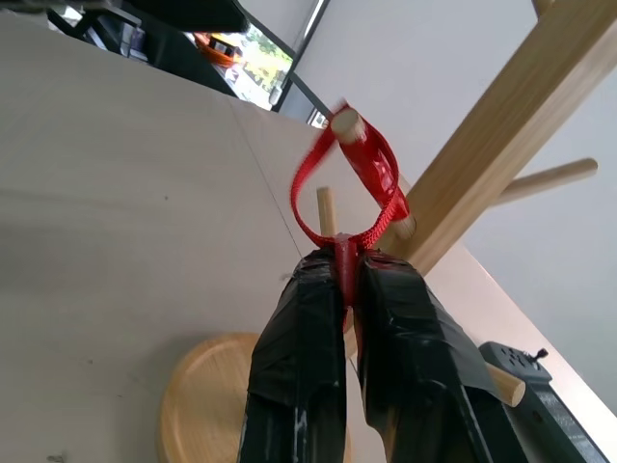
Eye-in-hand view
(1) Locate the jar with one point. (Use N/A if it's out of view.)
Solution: N/A
(2) Between the spot at pixel (x=539, y=71) and the red keychain located at (x=370, y=174), what's the distance (cm)? Roughly is fine. (Use N/A if it's out of view.)
Solution: 7 cm
(3) Which is farther out, the spot at pixel (x=354, y=133) or the spot at pixel (x=202, y=435)?
Solution: the spot at pixel (x=202, y=435)
